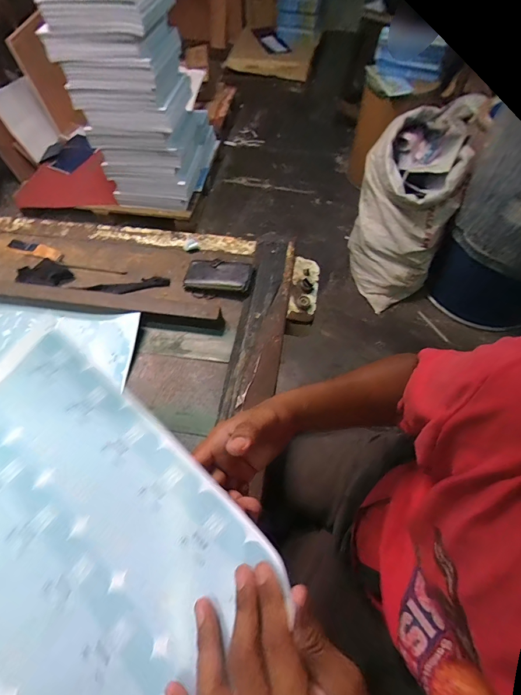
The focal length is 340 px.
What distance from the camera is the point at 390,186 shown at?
1.395m

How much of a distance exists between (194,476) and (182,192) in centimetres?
188.5

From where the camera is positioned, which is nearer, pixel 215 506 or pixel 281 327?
pixel 215 506

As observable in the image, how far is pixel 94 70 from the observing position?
1440 mm

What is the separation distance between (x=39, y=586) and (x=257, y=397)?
40.2 cm

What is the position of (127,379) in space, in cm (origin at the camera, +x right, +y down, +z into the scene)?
(-26.1, 6.4, 66.3)

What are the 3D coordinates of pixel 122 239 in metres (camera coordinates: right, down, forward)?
(-0.354, -0.276, 0.864)

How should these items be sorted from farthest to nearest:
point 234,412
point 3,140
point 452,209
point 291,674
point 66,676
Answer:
point 3,140 > point 452,209 > point 234,412 > point 66,676 > point 291,674

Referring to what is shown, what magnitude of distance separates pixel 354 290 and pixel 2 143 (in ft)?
7.524

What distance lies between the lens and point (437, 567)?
321mm

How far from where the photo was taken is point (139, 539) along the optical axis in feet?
0.902

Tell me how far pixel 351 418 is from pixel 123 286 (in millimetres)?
610

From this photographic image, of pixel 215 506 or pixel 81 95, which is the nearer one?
pixel 215 506

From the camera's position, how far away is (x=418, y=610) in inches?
15.42

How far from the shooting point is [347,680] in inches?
8.34

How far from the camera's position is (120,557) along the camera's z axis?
0.270 metres

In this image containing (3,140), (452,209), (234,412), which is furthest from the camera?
(3,140)

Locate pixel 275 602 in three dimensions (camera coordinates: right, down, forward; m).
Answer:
(0.010, 0.170, 0.225)

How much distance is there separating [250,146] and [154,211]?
102.8cm

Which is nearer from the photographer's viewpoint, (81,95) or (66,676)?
(66,676)

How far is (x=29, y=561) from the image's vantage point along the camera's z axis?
0.271 m

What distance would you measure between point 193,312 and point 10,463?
16.96 inches

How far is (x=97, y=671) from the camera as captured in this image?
0.237 meters
